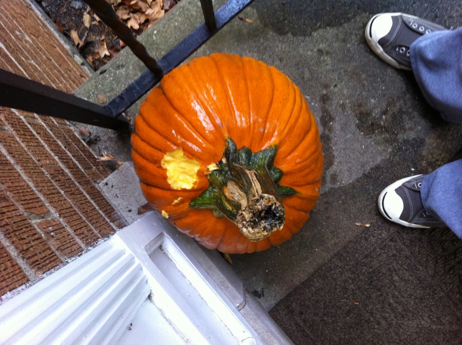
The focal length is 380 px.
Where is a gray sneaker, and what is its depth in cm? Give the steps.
Location: (397, 36)
Endpoints: (367, 43), (445, 27)
Size in pixels = sqrt((445 - 367)^2 + (43 - 27)^2) = 80 px
Real size: about 19.3 cm
Distance = focal length * real size / size in pixels = 380 * 19.3 / 80 = 91.7 cm
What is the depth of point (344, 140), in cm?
95.5
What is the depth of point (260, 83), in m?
0.643
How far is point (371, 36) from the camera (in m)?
0.935
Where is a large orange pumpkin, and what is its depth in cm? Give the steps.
Location: (228, 153)
Endpoints: (174, 69), (285, 240)
Size in pixels = sqrt((285 - 174)^2 + (240 - 69)^2) = 204 px
Real size: about 33.4 cm
Distance = focal length * real size / size in pixels = 380 * 33.4 / 204 = 62.2 cm
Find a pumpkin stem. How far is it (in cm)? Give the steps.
Location: (247, 191)
Endpoints: (226, 140), (270, 234)
Size in pixels = sqrt((270 - 226)^2 + (234 - 140)^2) = 104 px
Real size: about 15.3 cm
Distance = focal length * real size / size in pixels = 380 * 15.3 / 104 = 55.9 cm
